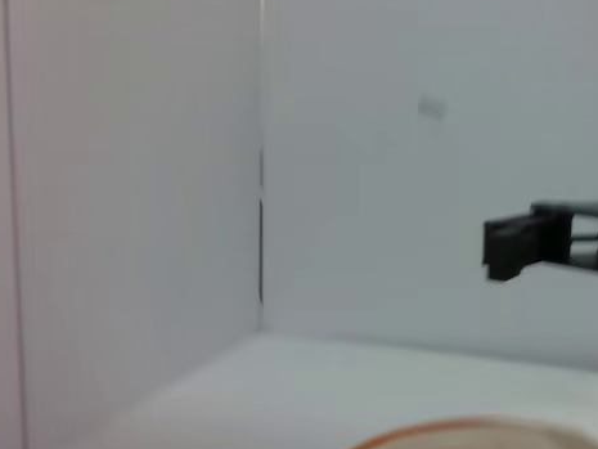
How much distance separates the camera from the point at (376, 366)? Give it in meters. I'd estimate 0.821 meters.
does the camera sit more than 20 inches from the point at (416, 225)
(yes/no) yes
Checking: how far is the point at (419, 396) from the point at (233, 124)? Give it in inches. 13.8 inches
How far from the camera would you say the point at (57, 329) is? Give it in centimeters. 60.4 centimeters, roughly.
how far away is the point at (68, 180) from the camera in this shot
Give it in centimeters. The point at (68, 180) sits about 60.7 centimeters away.
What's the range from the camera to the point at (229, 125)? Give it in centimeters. That's 85.0 centimeters.
